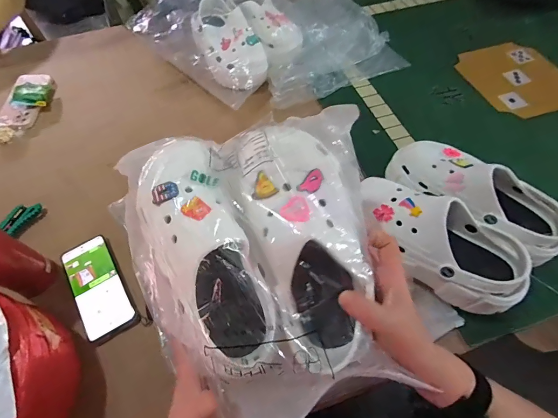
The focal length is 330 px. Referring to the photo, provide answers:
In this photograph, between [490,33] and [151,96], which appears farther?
[490,33]

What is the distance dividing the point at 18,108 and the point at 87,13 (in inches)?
73.40

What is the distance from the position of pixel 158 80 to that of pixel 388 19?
823mm

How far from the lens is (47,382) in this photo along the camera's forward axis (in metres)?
0.359

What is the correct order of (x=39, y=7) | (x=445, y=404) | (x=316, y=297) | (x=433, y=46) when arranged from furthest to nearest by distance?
(x=39, y=7), (x=433, y=46), (x=445, y=404), (x=316, y=297)

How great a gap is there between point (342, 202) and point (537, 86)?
80.9cm

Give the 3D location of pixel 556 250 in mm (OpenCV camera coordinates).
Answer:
(377, 57, 494)

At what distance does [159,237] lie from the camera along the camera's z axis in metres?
0.301

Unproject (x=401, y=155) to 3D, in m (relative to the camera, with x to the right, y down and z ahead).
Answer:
(0.197, -0.088, 0.561)

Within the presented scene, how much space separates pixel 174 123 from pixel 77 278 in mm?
414

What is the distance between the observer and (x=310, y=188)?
32.2 centimetres

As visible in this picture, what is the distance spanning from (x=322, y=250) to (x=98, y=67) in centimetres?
74.7

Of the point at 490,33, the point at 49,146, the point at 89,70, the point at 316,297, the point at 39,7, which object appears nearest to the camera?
the point at 316,297

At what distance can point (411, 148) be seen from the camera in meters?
0.561

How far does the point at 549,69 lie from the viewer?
82.5 cm

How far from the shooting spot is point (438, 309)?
510 mm

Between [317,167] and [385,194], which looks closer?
[317,167]

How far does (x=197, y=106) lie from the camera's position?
2.428 feet

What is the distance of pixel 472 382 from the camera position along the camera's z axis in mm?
359

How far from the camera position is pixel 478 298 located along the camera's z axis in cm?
45.8

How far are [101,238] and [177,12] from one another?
562mm

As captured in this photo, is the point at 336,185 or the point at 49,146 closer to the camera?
the point at 336,185

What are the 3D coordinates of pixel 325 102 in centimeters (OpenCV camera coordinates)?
(9.7, -23.3, 72.7)
